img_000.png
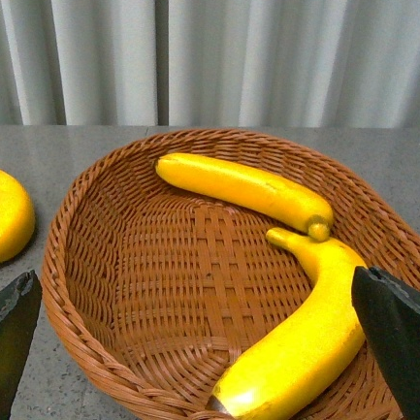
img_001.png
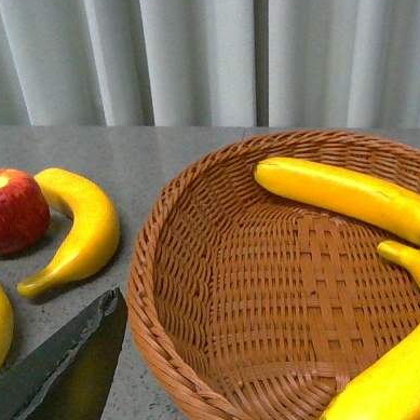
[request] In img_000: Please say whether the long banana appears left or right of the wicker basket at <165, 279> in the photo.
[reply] Right
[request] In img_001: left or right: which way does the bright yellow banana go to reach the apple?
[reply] Left
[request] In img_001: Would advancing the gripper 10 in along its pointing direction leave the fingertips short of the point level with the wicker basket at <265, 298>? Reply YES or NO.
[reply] NO
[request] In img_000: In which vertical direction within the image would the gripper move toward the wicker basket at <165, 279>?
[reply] Down
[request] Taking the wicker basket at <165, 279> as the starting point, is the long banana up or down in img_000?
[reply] Up
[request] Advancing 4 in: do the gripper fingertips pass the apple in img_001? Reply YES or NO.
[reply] NO
